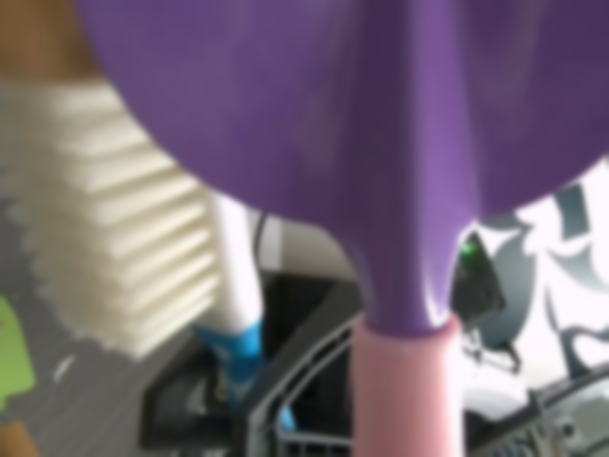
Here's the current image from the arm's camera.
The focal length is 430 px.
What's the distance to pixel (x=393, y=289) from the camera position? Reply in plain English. Somewhere near 0.066 m.
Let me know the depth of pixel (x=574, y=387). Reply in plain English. Roughly 0.746 m from the viewpoint.
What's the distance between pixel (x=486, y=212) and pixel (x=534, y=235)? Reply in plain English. I'd say 0.788 m.
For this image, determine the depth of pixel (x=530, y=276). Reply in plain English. I'd say 0.751 m.
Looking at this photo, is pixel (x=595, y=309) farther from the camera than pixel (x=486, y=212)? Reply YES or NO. YES
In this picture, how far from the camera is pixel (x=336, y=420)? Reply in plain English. Somewhere near 0.160 m.
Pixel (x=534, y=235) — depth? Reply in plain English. I'd estimate 0.743 m.
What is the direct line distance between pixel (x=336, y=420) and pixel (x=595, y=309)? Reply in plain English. About 0.828 m apart.
